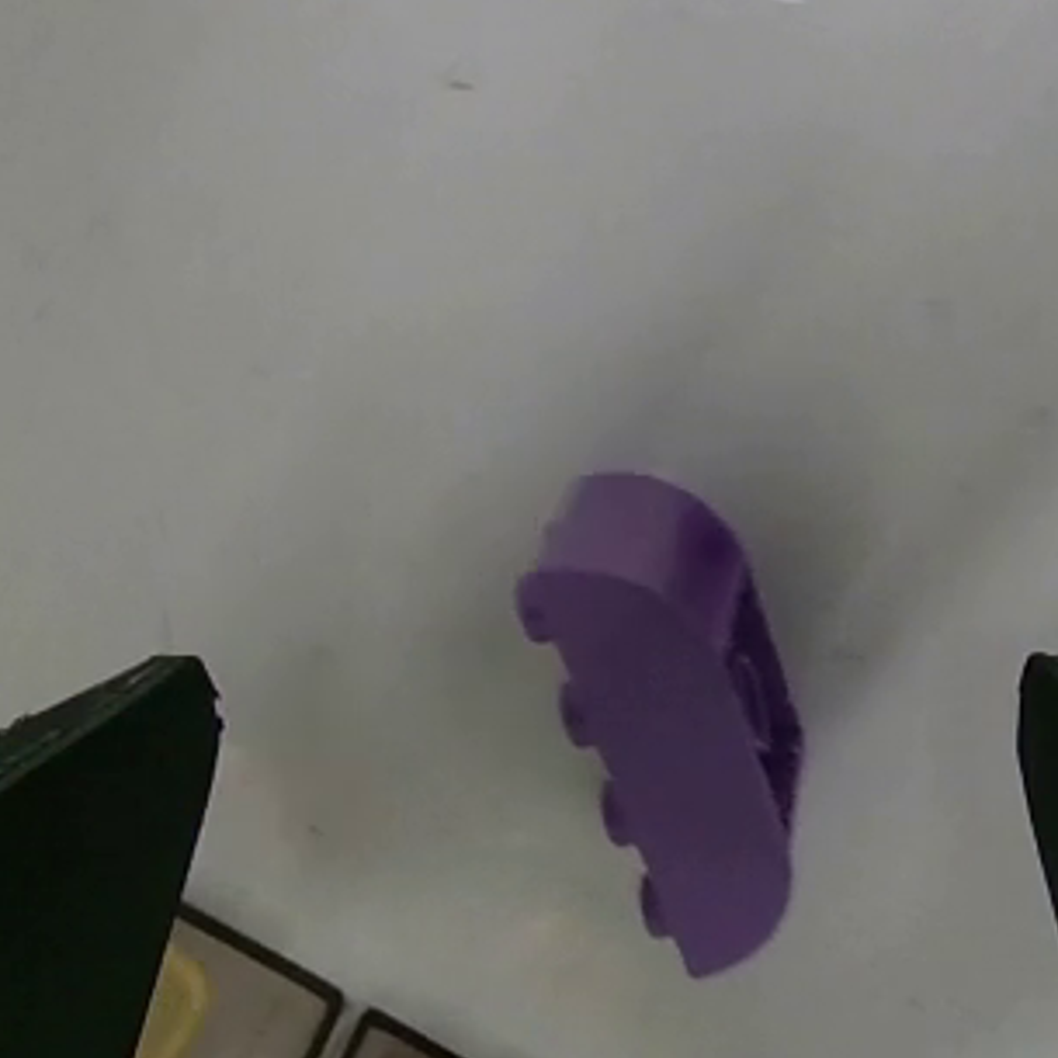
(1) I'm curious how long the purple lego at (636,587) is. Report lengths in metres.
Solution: Probably 0.065 metres.
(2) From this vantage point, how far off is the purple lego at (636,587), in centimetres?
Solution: Its depth is about 16.1 centimetres.
